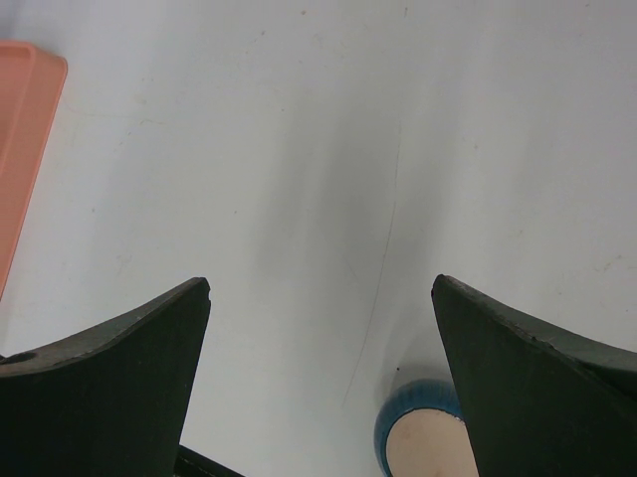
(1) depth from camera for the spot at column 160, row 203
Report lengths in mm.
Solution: Depth: 416 millimetres.
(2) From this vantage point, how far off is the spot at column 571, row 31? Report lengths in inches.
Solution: It's about 12.8 inches away.
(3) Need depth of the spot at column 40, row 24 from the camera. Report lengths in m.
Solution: I'd estimate 0.498 metres.
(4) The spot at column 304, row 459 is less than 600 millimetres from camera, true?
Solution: yep
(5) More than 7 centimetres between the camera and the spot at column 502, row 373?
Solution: yep
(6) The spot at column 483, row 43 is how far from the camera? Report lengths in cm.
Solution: Around 34.2 centimetres.
